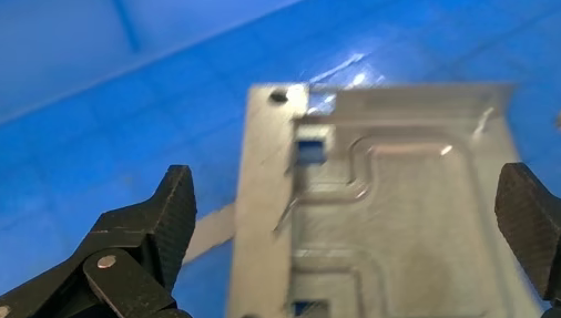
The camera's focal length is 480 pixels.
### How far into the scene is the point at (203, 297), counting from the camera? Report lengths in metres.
0.277 metres

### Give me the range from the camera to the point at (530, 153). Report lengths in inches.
12.5 inches

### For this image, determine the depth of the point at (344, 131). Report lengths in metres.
0.314 metres

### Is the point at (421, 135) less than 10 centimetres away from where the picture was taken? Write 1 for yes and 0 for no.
0

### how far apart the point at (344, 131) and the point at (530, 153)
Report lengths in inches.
5.1 inches

